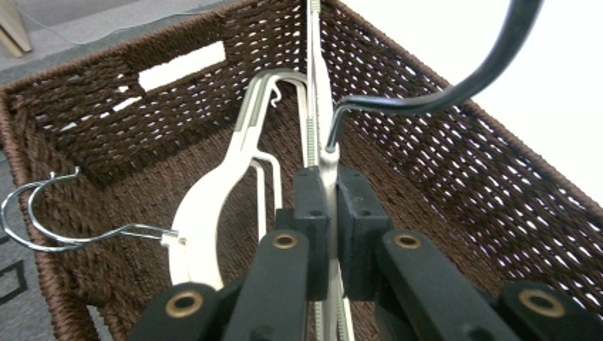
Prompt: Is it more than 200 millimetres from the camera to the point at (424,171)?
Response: Yes

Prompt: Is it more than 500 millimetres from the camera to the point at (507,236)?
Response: No

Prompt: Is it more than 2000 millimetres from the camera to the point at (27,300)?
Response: No

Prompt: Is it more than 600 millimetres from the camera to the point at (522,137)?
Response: No

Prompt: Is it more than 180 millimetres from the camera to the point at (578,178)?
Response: Yes

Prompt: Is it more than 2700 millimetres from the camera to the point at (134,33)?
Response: No

